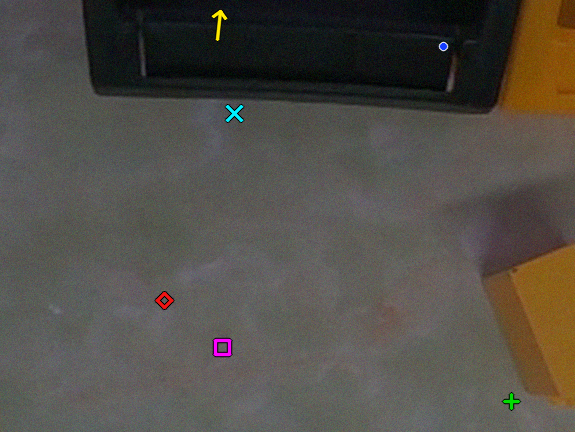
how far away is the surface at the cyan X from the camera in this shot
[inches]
Maybe 11.3in.
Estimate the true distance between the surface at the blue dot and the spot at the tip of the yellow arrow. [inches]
About 2.5in, straight-line.
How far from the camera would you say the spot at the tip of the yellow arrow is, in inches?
Roughly 9.7in from the viewpoint.
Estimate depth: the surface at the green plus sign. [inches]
10.9in, roughly.
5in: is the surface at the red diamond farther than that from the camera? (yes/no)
yes
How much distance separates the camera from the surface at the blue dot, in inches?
That's 9.7in.
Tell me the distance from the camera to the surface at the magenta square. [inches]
I'd estimate 10.8in.
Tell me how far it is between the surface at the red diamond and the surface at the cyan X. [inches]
Somewhere around 2.5in.
